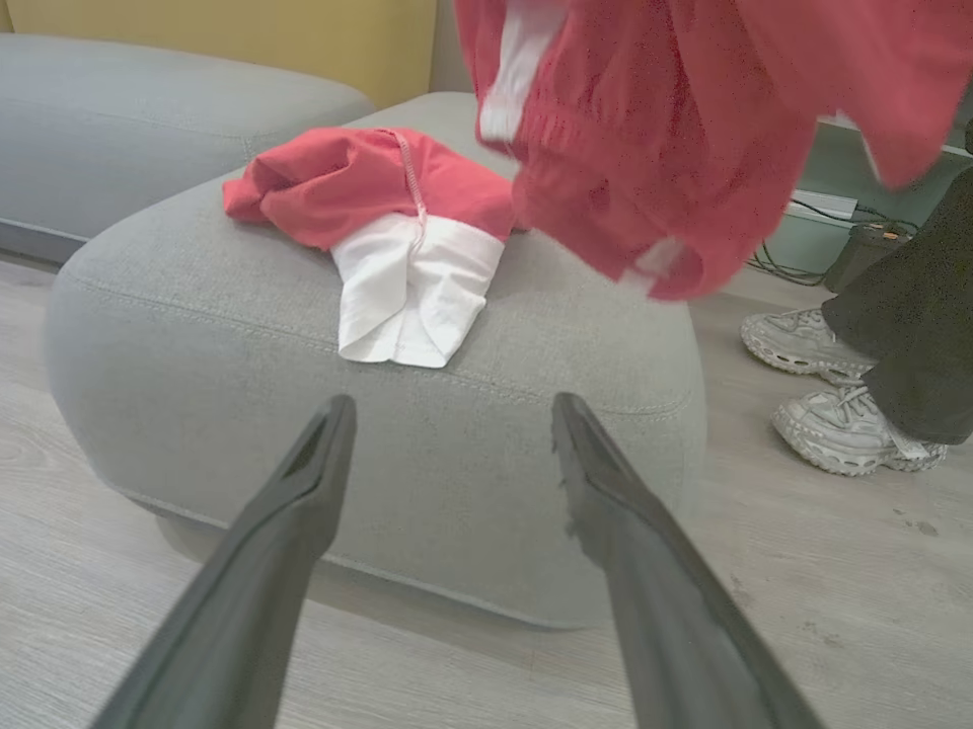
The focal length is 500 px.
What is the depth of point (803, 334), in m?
1.08
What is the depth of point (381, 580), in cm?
57.9
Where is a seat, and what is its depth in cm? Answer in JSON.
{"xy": [227, 335], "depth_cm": 38.9}
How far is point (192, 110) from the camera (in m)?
0.83
